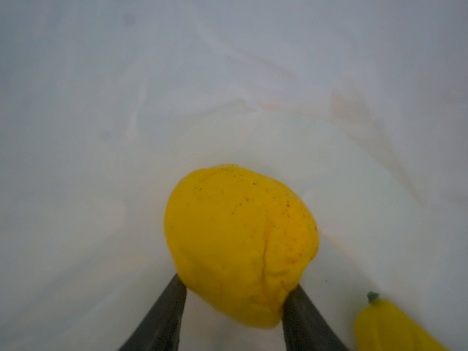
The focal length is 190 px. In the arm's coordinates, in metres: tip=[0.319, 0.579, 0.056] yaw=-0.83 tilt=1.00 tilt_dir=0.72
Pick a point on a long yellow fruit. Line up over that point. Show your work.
Long yellow fruit: pixel (386, 330)
Going straight down, the gripper lands at: (227, 284)
Gap right in the image ≈ 0.089 m
Gap up in the image ≈ -0.022 m
Image right, in the arm's axes = (cos(yaw), sin(yaw)) = (cos(-0.83), sin(-0.83)) = (0.675, -0.738)
Image up, in the arm's axes = (-sin(yaw), cos(yaw)) = (0.738, 0.675)
Move = gap right × image right + gap up × image up = 0.089 × (0.675, -0.738) + (-0.022) × (0.738, 0.675) = (0.044, -0.081) m
New position = tip + move = (0.319, 0.579) + (0.044, -0.081) = (0.363, 0.498) m
Length of the move = √(0.044² + (-0.081)²) = 0.092 m
Already lined up (within 0.02 m)? 0.092 ≥ 0.02, so no
